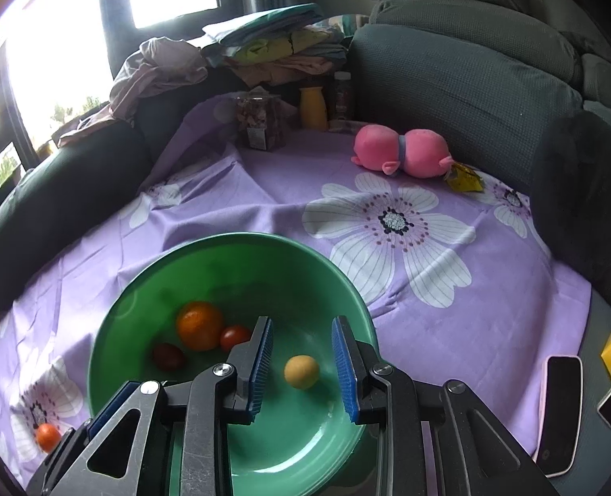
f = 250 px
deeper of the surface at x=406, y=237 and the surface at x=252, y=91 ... The surface at x=252, y=91
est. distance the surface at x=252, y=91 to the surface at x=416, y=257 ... 47.7 cm
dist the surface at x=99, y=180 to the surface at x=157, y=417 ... 57.7 cm
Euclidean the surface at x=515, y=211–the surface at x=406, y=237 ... 27.0 cm
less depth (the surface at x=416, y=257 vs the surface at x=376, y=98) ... The surface at x=416, y=257
